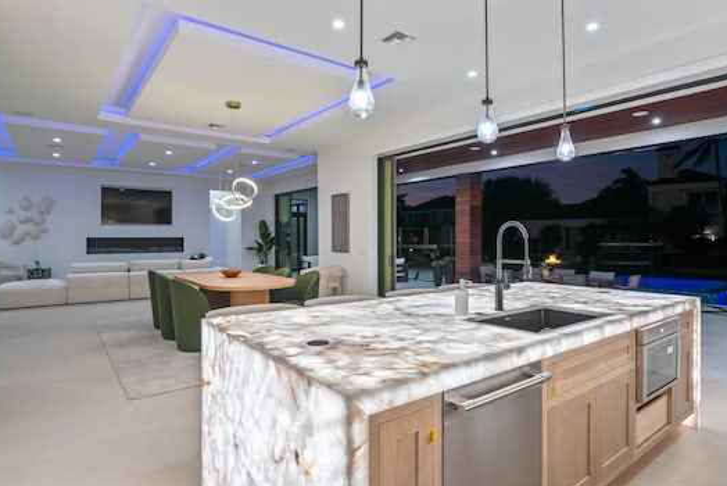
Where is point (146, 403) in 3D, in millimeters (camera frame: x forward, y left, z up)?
(3321, 1583, -1169)

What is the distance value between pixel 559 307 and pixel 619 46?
2.74 meters

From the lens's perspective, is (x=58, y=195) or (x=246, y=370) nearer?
(x=246, y=370)

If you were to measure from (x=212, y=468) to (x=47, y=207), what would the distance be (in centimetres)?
1052

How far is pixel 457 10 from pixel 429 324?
8.01 feet

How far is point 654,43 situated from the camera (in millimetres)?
3589

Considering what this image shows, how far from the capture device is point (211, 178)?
12.0 m

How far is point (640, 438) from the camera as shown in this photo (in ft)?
7.15

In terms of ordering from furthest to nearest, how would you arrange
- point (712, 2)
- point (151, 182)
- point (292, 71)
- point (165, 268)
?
1. point (151, 182)
2. point (165, 268)
3. point (292, 71)
4. point (712, 2)

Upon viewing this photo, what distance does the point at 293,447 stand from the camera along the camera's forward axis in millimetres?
1326

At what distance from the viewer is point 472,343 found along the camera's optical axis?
5.20ft

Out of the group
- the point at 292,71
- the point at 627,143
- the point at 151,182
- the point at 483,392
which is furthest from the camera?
the point at 151,182

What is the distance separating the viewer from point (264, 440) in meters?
1.49

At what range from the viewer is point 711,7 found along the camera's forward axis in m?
3.02

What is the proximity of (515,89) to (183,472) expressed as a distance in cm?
462

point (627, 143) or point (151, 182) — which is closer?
point (627, 143)

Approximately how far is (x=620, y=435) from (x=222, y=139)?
7120mm

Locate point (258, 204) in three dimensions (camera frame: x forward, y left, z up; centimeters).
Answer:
(1269, 299, 111)

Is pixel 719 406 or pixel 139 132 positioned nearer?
pixel 719 406

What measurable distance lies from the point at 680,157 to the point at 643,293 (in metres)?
5.71

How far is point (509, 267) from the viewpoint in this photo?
9.10 m

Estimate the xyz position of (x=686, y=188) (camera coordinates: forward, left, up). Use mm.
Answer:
(7007, -5406, 920)

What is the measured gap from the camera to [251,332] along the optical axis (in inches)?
71.2
